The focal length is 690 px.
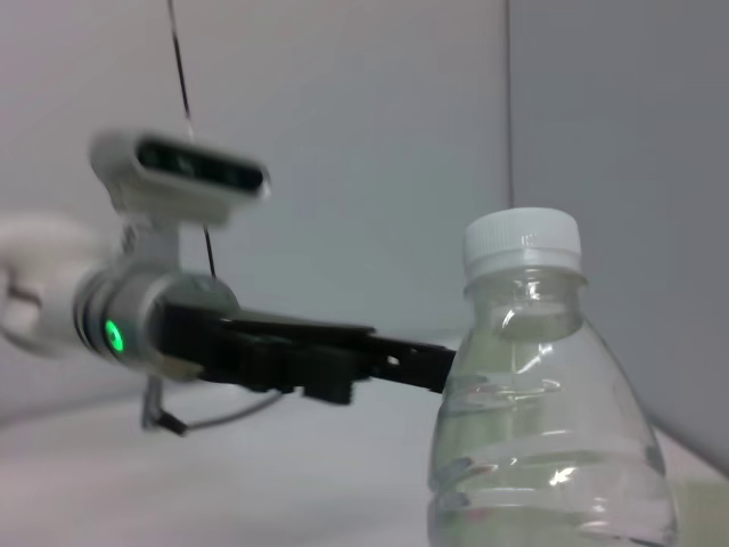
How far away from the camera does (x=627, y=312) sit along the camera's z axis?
0.66 metres

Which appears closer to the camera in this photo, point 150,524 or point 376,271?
point 150,524

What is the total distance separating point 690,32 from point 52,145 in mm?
583

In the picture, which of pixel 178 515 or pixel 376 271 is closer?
pixel 178 515

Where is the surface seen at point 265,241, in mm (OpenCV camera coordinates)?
(-119, -38, 777)

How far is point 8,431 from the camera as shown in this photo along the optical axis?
0.73 m

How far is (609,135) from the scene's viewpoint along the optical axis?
2.104 feet

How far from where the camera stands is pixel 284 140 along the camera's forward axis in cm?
75.0

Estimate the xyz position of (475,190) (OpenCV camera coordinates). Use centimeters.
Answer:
(12.2, -9.9, 81.2)

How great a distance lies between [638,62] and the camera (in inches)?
23.37

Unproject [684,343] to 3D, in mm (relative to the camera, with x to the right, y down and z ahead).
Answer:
(264, 58, 588)

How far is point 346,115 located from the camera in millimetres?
758

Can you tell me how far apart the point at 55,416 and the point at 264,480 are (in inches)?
11.11

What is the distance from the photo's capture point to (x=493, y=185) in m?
0.81

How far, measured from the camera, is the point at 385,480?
59.8cm

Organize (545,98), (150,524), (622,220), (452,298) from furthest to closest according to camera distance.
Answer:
(452,298)
(545,98)
(622,220)
(150,524)

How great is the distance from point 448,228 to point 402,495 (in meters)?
0.34

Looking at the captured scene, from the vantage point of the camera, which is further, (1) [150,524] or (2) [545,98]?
(2) [545,98]

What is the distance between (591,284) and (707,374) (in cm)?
15.9

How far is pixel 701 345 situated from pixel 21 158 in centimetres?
64.6

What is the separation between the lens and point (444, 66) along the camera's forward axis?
2.523ft

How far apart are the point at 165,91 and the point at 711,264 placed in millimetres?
533

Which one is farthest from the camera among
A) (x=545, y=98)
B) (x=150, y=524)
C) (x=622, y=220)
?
(x=545, y=98)
